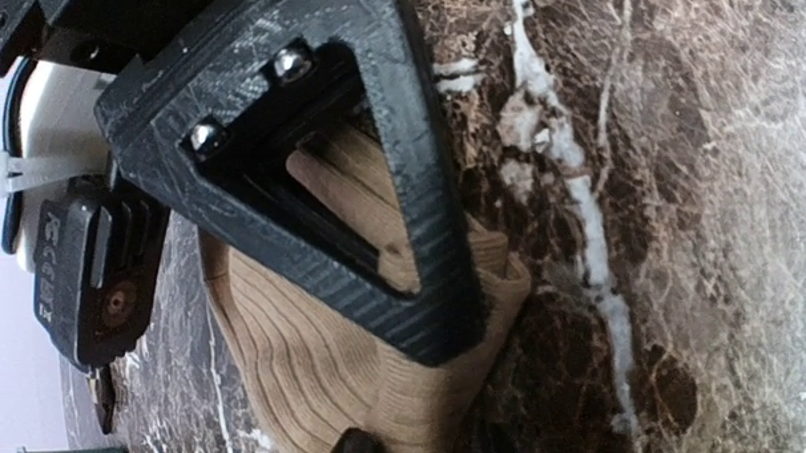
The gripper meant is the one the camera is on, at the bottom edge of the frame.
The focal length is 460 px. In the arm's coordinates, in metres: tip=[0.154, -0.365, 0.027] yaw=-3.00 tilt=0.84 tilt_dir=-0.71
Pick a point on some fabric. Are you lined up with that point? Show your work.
Fabric: pixel (321, 379)
Where the gripper would land, going straight down: (422, 439)
Error right in the image ≈ -0.047 m
Error up in the image ≈ 0.007 m
Image right, in the arm's axes = (cos(yaw), sin(yaw)) = (cos(-3.00), sin(-3.00)) = (-0.990, -0.141)
Image up, in the arm's axes = (-sin(yaw), cos(yaw)) = (0.141, -0.990)
Move = error right × image right + error up × image up = -0.047 × (-0.990, -0.141) + 0.007 × (0.141, -0.990) = (0.048, 0.000) m
Goal = tip + move = (0.154, -0.365) + (0.048, 0.000) = (0.202, -0.365) m
Distance to move = √(0.048² + 0.000²) = 0.048 m
Lined up (within 0.02 m)? 0.048 ≥ 0.02, so no
